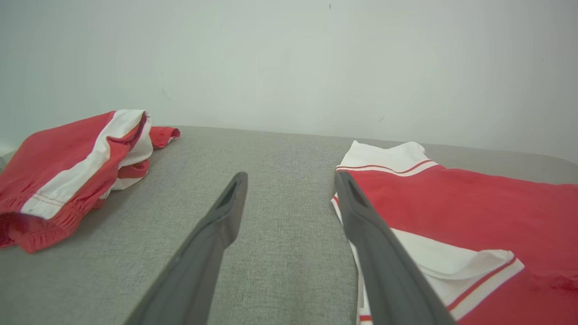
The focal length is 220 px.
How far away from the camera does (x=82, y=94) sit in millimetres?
564

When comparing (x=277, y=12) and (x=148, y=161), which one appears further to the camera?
(x=277, y=12)

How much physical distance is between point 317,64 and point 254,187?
39.8 cm

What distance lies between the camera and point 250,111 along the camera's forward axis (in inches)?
23.23

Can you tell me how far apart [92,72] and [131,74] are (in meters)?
0.11

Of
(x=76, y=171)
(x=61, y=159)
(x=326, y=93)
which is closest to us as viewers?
(x=76, y=171)

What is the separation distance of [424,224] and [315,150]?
0.643 feet

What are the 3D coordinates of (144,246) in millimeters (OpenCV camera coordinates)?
(-136, 69, 199)

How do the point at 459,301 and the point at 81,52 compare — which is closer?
the point at 459,301

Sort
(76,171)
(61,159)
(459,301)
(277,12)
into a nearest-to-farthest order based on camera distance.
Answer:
(459,301) < (76,171) < (61,159) < (277,12)

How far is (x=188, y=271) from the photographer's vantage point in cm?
6.1

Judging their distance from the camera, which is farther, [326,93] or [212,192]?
[326,93]

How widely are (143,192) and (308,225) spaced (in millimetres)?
200

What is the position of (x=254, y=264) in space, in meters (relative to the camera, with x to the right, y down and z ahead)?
(-0.032, 0.081, 0.191)

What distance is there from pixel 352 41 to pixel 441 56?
225 millimetres

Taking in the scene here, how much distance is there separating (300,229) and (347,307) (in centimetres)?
7.9

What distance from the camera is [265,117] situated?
1.959 feet

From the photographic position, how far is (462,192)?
0.28 meters

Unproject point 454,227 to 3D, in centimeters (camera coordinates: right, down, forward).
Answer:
(17.9, 6.0, 23.4)

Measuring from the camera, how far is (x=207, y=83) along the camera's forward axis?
1.817 ft

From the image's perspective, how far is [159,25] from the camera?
0.49 metres

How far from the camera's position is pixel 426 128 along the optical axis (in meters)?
0.61

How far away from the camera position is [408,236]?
21.5 cm
